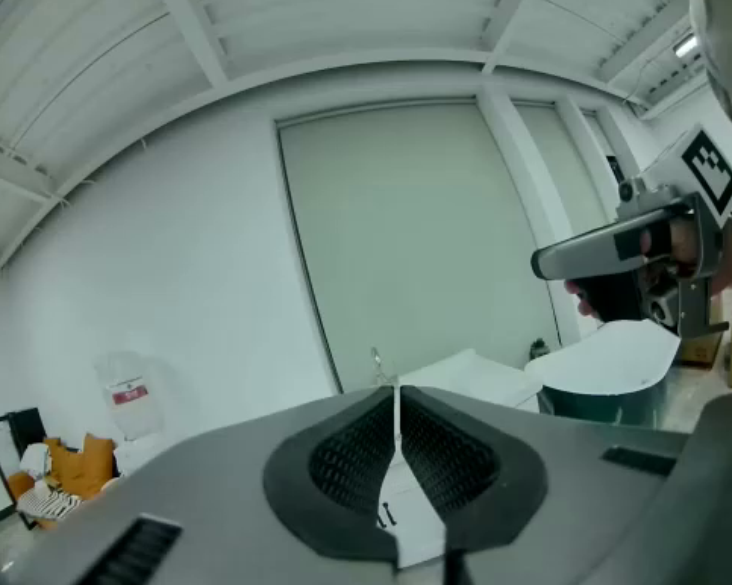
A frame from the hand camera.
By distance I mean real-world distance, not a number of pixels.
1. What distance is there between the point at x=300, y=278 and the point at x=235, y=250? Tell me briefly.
Close to 14.7 inches.
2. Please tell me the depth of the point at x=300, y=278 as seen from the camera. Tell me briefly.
About 46.0 inches.
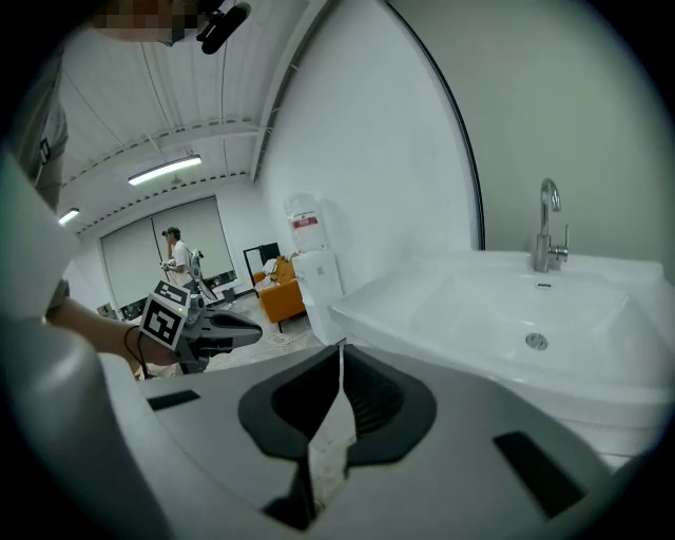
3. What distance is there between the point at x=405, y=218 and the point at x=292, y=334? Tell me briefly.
Close to 62.6 inches.
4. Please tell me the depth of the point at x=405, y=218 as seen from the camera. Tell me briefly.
About 27.7 inches.
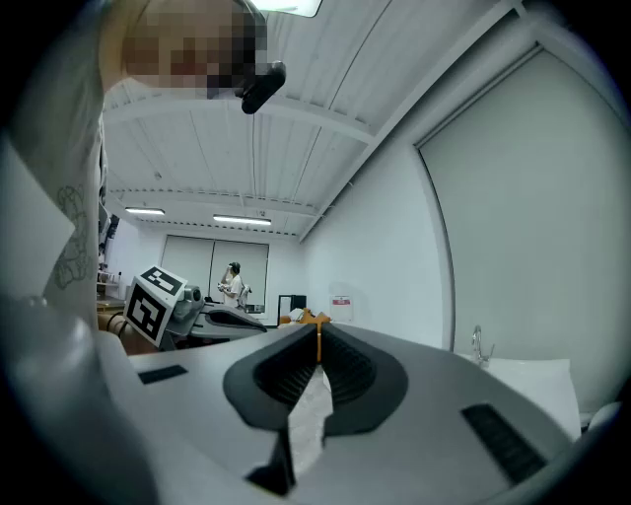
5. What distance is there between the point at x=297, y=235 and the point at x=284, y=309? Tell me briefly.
Close to 92.9 inches.
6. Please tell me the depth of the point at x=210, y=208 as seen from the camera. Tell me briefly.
About 119.3 inches.
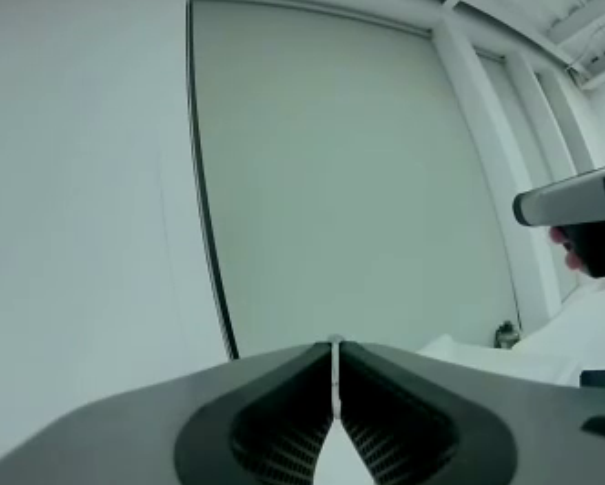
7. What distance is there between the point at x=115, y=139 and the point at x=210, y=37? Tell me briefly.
Close to 26.4 inches.
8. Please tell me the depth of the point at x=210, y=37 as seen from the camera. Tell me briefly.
About 38.7 inches.
